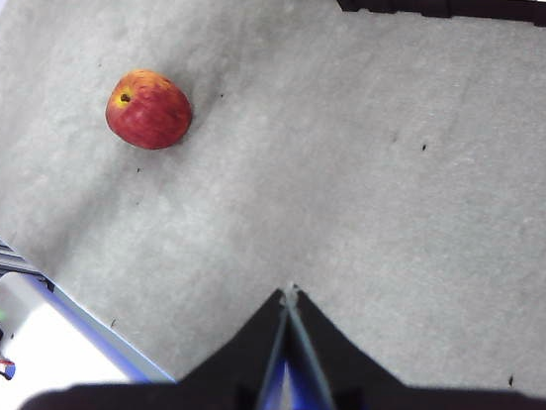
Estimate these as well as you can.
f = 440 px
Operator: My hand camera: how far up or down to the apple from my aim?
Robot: Up: 0.012 metres
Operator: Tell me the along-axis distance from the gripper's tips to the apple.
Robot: Approx. 0.300 metres
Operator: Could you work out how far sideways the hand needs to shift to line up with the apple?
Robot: Left: 0.132 metres
